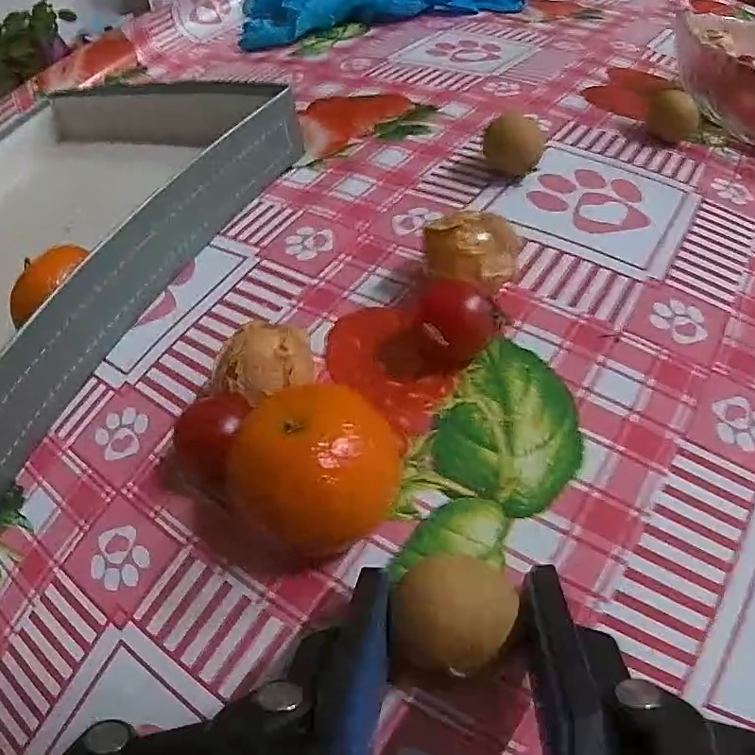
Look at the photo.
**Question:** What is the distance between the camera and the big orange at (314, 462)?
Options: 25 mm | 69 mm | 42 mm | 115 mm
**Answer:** 115 mm

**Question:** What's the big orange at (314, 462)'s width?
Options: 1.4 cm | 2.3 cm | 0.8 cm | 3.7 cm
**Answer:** 3.7 cm

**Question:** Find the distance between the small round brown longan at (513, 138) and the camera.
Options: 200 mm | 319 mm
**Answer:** 200 mm

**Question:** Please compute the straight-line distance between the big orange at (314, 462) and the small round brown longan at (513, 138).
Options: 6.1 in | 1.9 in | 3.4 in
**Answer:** 6.1 in

